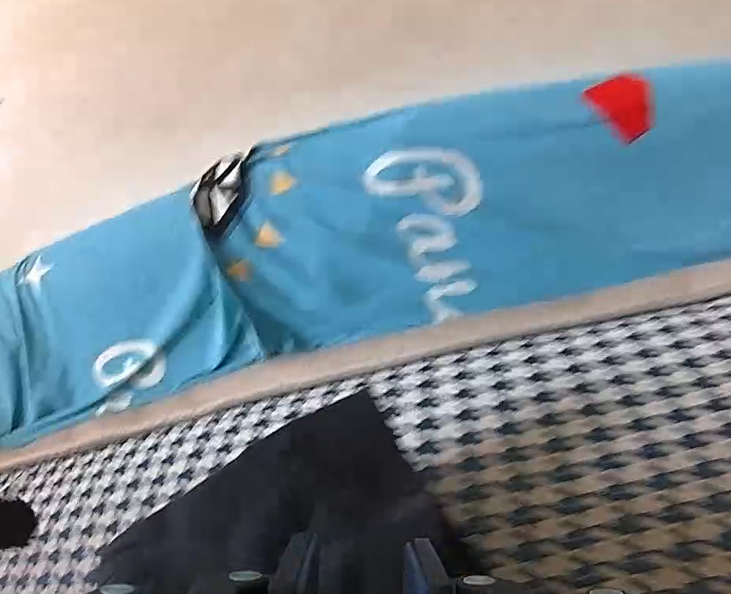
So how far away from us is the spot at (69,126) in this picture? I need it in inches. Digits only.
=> 20.9
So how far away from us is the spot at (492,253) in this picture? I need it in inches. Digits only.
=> 17.3
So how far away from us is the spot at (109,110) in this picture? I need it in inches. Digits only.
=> 20.7
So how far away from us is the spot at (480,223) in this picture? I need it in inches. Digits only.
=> 17.3
